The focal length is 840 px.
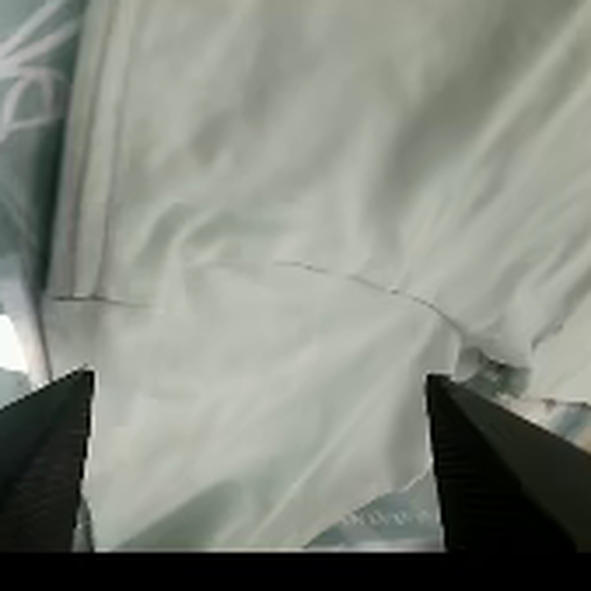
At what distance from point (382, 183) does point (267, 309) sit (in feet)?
0.18

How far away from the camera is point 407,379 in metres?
0.36

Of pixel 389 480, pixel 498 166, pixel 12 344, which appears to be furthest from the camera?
pixel 389 480

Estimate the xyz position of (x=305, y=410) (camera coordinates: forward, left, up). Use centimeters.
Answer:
(32.2, -0.4, -4.4)

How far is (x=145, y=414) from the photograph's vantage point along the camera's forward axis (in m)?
0.26

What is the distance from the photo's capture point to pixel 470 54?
24.9 cm

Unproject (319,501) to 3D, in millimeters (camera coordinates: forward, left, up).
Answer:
(387, -11, -94)

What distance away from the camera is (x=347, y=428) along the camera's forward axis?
0.36m

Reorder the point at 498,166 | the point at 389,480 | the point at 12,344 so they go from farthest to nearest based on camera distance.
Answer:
1. the point at 389,480
2. the point at 498,166
3. the point at 12,344

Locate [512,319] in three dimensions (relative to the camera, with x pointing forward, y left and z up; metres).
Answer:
(0.401, -0.102, -0.012)

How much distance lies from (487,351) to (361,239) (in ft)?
0.54

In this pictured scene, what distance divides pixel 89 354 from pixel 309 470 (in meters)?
0.15

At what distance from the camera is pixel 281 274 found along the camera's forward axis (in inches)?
10.35

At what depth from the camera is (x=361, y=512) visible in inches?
17.09

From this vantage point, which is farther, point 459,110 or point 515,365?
point 515,365

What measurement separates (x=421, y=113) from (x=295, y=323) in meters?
0.08

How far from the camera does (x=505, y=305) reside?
38.4cm

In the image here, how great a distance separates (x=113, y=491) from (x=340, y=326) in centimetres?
9.5

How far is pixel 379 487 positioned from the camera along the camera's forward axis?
426mm

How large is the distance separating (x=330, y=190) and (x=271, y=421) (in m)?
0.10

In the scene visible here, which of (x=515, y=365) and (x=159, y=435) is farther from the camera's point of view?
(x=515, y=365)

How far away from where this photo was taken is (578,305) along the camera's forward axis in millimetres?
451
